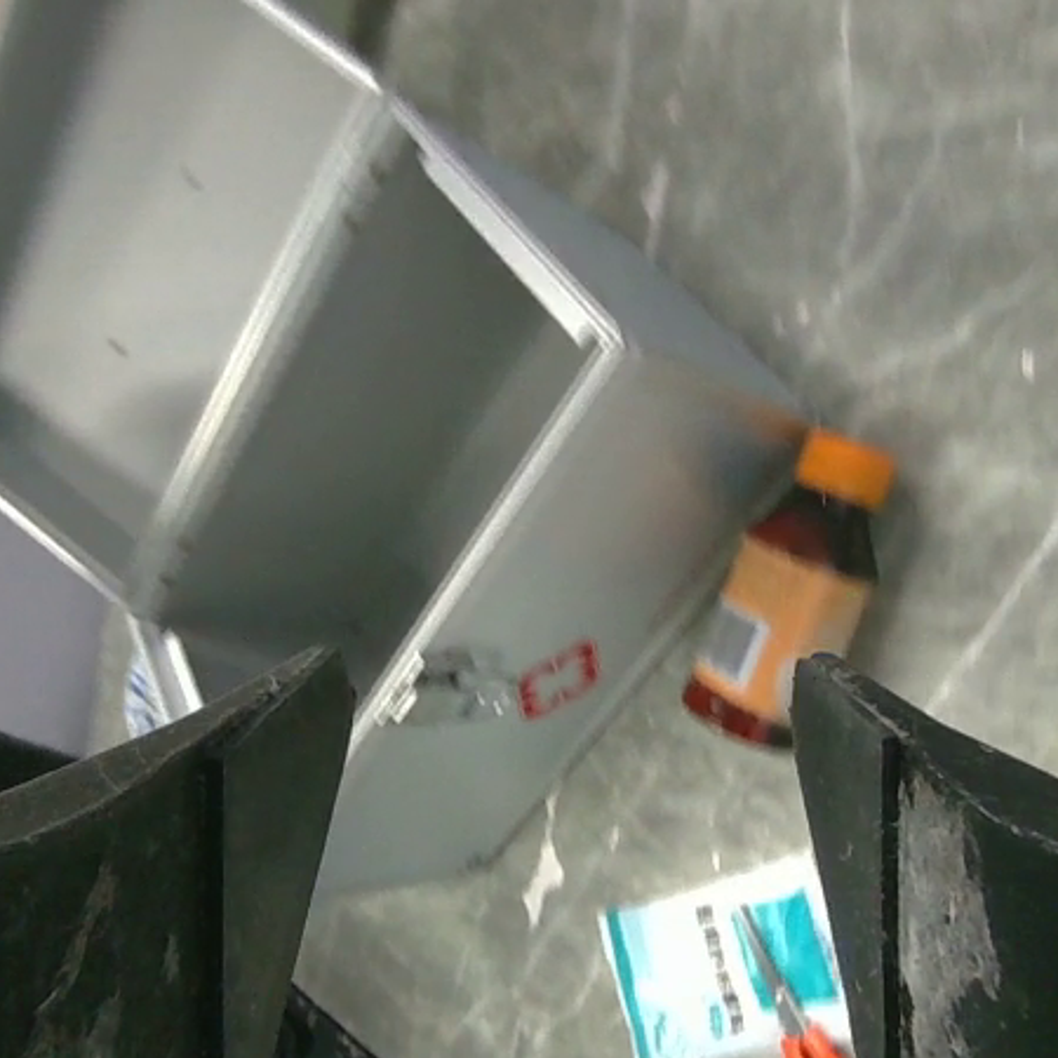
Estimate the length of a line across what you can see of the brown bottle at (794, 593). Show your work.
Real size ≈ 9.8 cm
Endpoints: (734, 735), (859, 444)
Apparent size = √((859 - 734)² + (735 - 444)²) = 317 px
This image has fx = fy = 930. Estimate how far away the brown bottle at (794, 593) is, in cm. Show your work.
Distance from the camera = focal length · real size / apparent size = 930 · 9.8 / 317 = 28.8 cm
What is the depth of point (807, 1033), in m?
0.303
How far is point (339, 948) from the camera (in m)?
0.482
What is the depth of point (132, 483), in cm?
43.8
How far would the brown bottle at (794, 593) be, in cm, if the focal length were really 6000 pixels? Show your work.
Distance from the camera = focal length · real size / apparent size = 6000 · 9.8 / 317 = 185.5 cm
